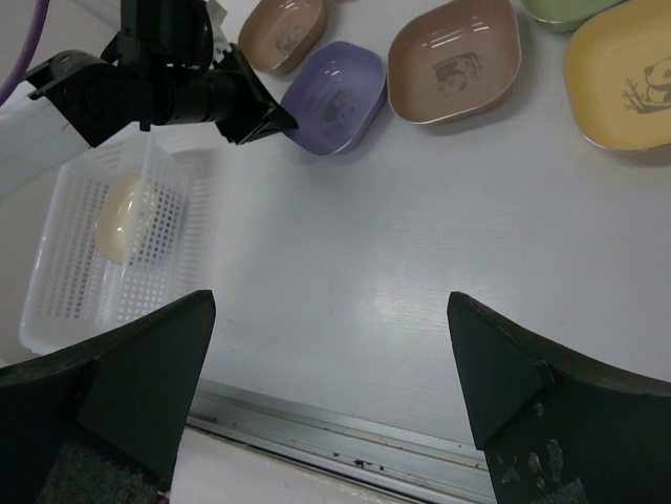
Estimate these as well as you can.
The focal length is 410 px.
**Question:** Would the hand remain short of the yellow plate located at (619, 57) following a 6 inches forward move along its axis?
**Answer:** yes

**Question:** How far is the brown plate located at (455, 60) in front of your fingers, counting only the direction they point (inches)?
**Answer:** 15

**Question:** I need to line up with the yellow plate located at (619, 57). How far sideways (inches)? Count right as positive.
**Answer:** 10

**Question:** Checking alignment with the brown plate located at (455, 60): does the arm go left or right?
**Answer:** right

